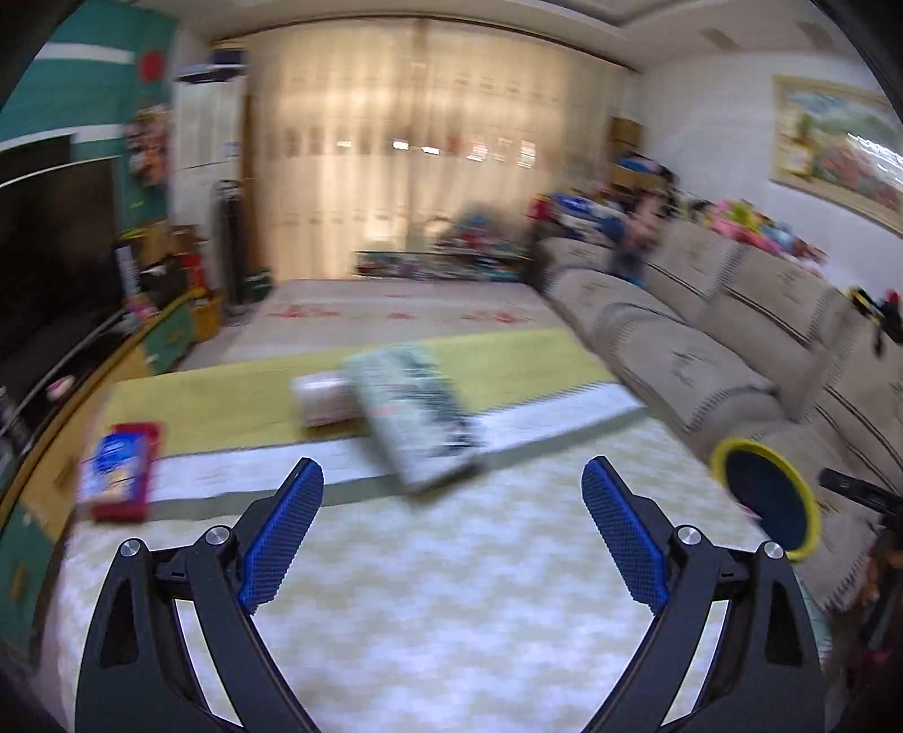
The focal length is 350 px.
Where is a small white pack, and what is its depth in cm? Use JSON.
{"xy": [325, 398], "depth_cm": 27.2}
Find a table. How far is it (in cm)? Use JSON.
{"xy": [429, 621], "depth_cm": 16.5}
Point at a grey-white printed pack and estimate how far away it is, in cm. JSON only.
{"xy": [418, 418], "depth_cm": 25.4}
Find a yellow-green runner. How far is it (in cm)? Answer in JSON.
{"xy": [237, 406], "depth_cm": 28.9}
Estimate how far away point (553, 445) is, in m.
0.303
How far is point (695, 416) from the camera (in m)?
0.926
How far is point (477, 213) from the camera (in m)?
2.580
